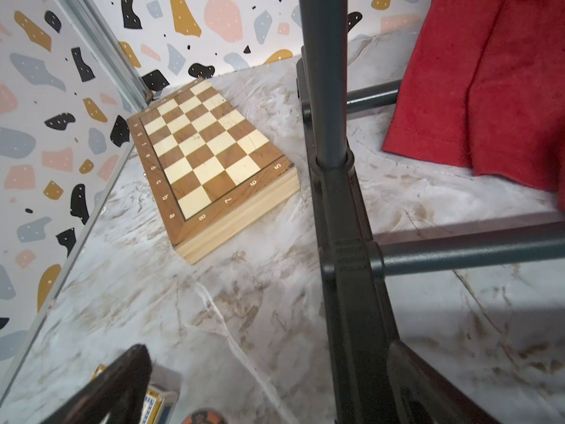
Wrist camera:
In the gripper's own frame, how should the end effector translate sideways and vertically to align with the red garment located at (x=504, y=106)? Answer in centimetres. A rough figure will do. Right: 19 centimetres, then up: 8 centimetres
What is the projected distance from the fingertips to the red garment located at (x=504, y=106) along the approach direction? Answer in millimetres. 147 millimetres
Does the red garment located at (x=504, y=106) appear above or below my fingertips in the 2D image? Above
